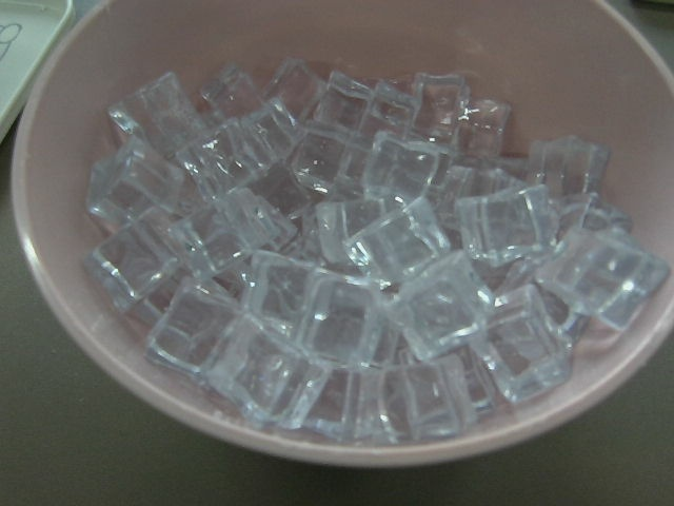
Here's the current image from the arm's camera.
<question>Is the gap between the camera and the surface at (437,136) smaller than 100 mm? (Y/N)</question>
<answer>N.</answer>
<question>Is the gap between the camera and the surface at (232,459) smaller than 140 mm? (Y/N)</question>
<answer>N.</answer>
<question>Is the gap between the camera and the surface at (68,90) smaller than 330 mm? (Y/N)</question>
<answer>Y.</answer>
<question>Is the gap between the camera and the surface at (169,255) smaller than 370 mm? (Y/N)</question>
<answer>Y.</answer>
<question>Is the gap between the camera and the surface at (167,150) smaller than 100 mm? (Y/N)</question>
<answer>N.</answer>
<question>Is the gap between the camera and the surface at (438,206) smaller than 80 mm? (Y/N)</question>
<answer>N.</answer>
